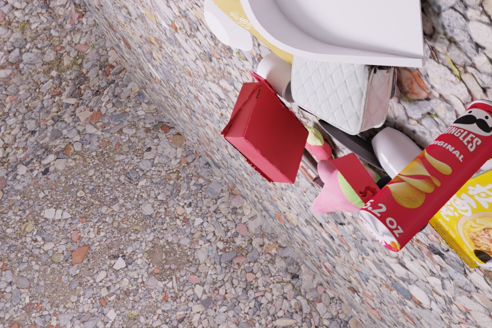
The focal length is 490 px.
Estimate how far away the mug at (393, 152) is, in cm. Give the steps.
Edge pixels: (377, 133), (407, 165)
Real span ≈ 7.7 cm
Span in pixels = √((407 − 377)² + (165 − 133)²) = 44 px
Distance from the camera = focal length × real span ÷ span in pixels = 490 × 7.7 ÷ 44 = 85.8 cm
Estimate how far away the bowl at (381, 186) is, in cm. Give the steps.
Edge pixels: (380, 177), (421, 231)
Real span ≈ 12.9 cm
Span in pixels = √((421 − 380)² + (231 − 177)²) = 68 px
Distance from the camera = focal length × real span ÷ span in pixels = 490 × 12.9 ÷ 68 = 93.0 cm
